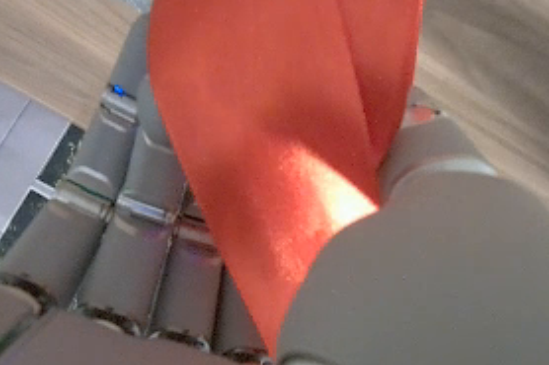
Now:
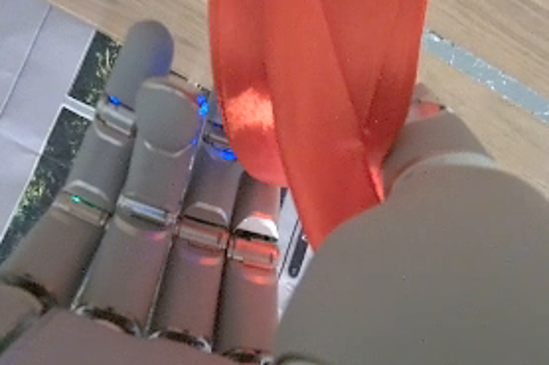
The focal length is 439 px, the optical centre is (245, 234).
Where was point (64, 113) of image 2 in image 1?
[31, 195]
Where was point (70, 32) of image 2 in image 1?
[45, 123]
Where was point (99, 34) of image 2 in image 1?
[73, 126]
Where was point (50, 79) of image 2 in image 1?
[21, 164]
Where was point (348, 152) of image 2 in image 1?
moved
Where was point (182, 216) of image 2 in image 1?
moved
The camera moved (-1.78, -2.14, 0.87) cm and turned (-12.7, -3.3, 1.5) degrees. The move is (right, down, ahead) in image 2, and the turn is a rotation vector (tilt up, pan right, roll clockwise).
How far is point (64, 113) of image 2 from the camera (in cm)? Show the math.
In image 1: (31, 195)
Lens distortion: small, but non-square pixels can throw off triangulation
Depth by eye ~ 47.2 cm
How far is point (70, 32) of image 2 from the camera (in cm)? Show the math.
In image 1: (45, 123)
Lens distortion: small, but non-square pixels can throw off triangulation
Depth by eye ~ 47.4 cm
